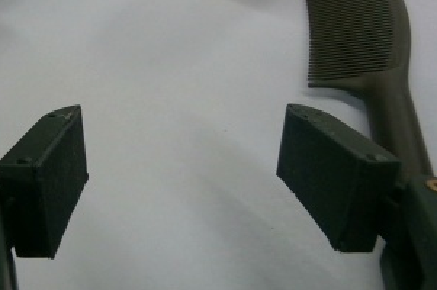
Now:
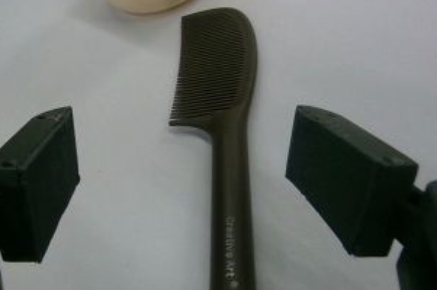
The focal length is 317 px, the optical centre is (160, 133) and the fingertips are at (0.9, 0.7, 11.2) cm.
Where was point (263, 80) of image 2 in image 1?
[419, 43]
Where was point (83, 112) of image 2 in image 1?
[199, 73]
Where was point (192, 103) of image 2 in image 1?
[329, 65]
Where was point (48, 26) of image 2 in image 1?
out of view
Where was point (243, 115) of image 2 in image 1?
[402, 77]
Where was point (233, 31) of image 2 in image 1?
out of view
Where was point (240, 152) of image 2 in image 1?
[407, 116]
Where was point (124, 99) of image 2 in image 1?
[245, 60]
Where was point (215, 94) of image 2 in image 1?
[360, 57]
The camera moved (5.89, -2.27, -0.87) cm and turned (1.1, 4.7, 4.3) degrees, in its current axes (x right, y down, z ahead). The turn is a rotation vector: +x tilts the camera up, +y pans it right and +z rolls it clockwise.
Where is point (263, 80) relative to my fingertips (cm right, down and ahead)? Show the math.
In image 1: (419, 43)
Lens distortion: small
Without the rotation = (419, 43) rotated by (-1.1, -4.7, -4.3) degrees = (370, 38)
Disparity in x = 370 - 263 = 107 px
Pixels from centre = 370 - 160 = 210 px
Depth = (focal length * move right - pixels from centre * move ahead) / disparity = (317 * 5.89 - 210 * (-0.87)) / 107 = (1867.13 - (-182.7)) / 107 = 2049.83 / 107 = 19.2 cm
Right of the camera = (x - centre x) * depth / focal length = (263 - 160) * 19.2 / 317 = 6.2 cm
Down from the camera = (y - centre y) * depth / focal length = (80 - 133) * 19.2 / 317 = -3.2 cm
From the fingertips = (right, down, depth) - fingertips = (6.2, -3.2, 19.2) - (0.9, 0.7, 11.2) = (5.3, -3.9, 8.0) cm
Between the fingers? no
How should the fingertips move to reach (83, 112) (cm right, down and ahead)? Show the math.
In image 1: (199, 73)
Lens distortion: small
Without the rotation = (199, 73) rotated by (-1.1, -4.7, -4.3) degrees = (168, 78)
Disparity in x = 168 - 83 = 85 px
Pixels from centre = 168 - 160 = 8 px
Depth = (focal length * move right - pixels from centre * move ahead) / disparity = (317 * 5.89 - 8 * (-0.87)) / 85 = (1867.13 - (-6.96)) / 85 = 1874.09 / 85 = 22.0 cm
Right of the camera = (x - centre x) * depth / focal length = (83 - 160) * 22.0 / 317 = -5.3 cm
Down from the camera = (y - centre y) * depth / focal length = (112 - 133) * 22.0 / 317 = -1.5 cm
From the fingertips = (right, down, depth) - fingertips = (-5.3, -1.5, 22.0) - (0.9, 0.7, 11.2) = (-6.2, -2.2, 10.8) cm
Between the fingers? no
